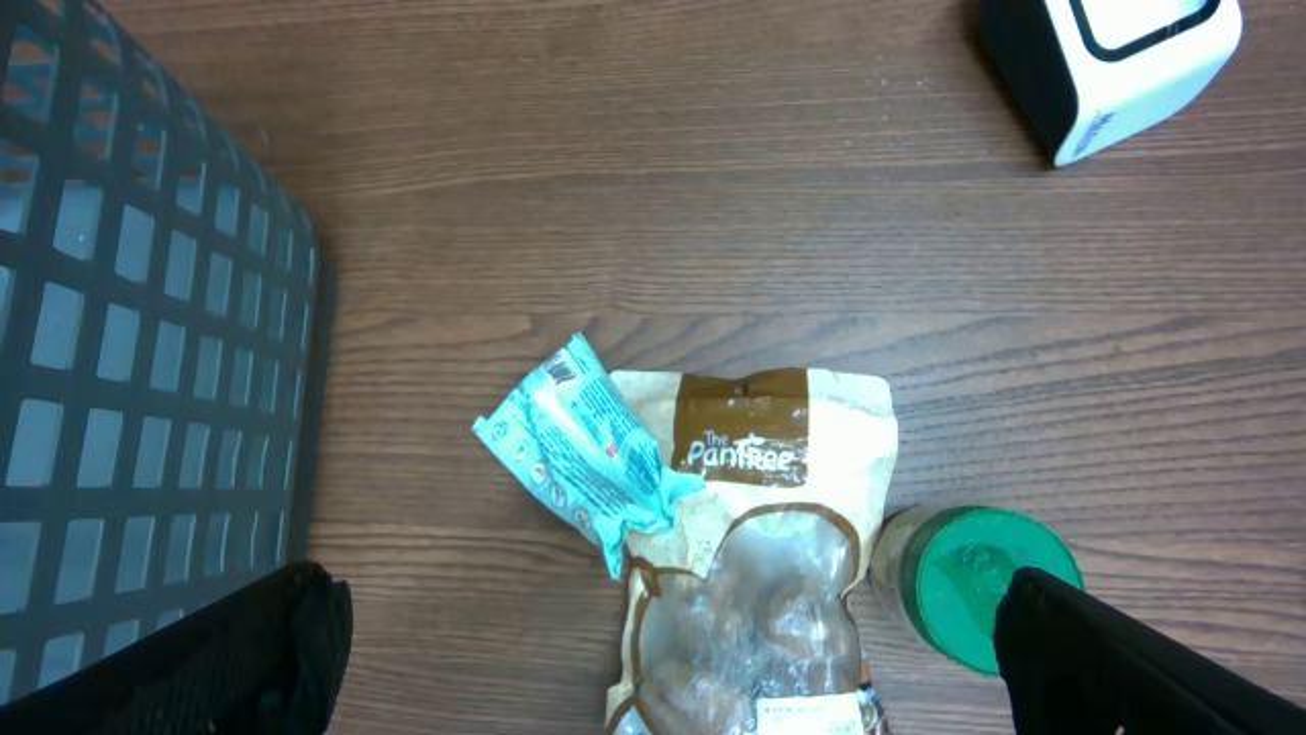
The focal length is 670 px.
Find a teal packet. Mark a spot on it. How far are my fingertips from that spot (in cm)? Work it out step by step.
Where the fingertips would meet: pixel (648, 603), depth ≈ 9.5 cm
Teal packet: pixel (564, 435), depth ≈ 33.4 cm
Forward = object depth - fingertip depth = 33.4 - 9.5 = 23.9 cm
Right of the fingertips ≈ -4.5 cm
Down from the fingertips ≈ 0.0 cm
Distance = √(forward² + right² + down²) = √(23.9² + (-4.5)² + 0.0²) = 24.3 cm
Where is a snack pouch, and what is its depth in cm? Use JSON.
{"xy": [741, 644], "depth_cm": 31.3}
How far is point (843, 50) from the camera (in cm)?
40.4
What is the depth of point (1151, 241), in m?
0.36
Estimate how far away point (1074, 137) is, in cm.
34.6
